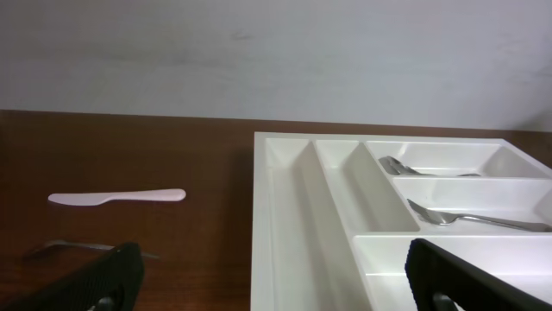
Question: Can you tell if the thin metal utensil located at (x=403, y=168) is to the left of your hand? (Y/N)
Answer: N

Question: camera fixed. does the metal handle located at (x=537, y=225) move left or right to get centred horizontally?
Answer: left

Question: Which way must the fork located at (x=437, y=217) move to be centred horizontally in the photo, right or left?
Answer: left

Question: Compared to the thin metal utensil located at (x=403, y=168), which way vertically is the fork located at (x=437, y=217) in the image, down or up?
Answer: down

Question: Is the metal handle located at (x=537, y=225) located up or down from the thin metal utensil located at (x=403, y=168), as seen in the picture?
Answer: down

Question: Does forward motion of 50 cm put the gripper's fingertips on the near side of the point level with the thin metal utensil located at (x=403, y=168)? (Y/N)
Answer: N

